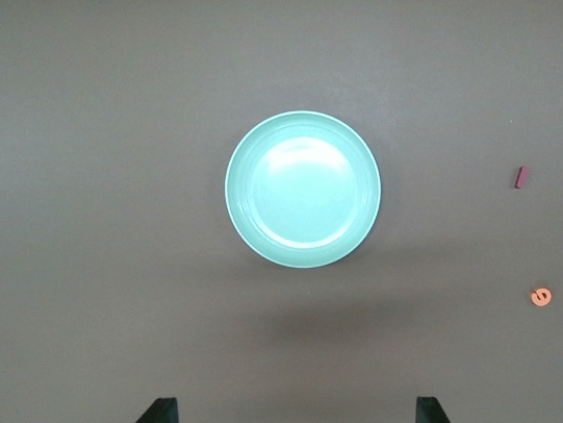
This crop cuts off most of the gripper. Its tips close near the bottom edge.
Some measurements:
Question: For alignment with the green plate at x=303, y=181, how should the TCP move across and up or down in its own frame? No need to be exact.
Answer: left by 2cm, then up by 12cm

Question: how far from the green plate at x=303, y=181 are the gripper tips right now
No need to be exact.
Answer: about 40cm

